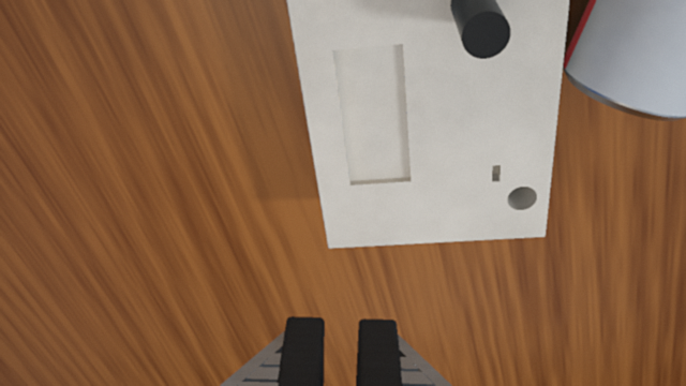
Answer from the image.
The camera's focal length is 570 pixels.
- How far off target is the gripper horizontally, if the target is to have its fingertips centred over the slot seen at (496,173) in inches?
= 3.8
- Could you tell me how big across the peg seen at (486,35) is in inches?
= 0.7
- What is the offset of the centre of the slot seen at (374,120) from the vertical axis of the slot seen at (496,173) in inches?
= 2.7
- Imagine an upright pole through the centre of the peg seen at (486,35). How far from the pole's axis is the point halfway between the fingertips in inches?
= 1.9
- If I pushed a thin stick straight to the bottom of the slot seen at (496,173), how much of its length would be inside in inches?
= 0.3
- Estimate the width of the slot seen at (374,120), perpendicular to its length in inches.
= 1.3
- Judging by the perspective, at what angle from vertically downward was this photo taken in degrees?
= 34
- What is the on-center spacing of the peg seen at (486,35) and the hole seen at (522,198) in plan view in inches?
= 4.3
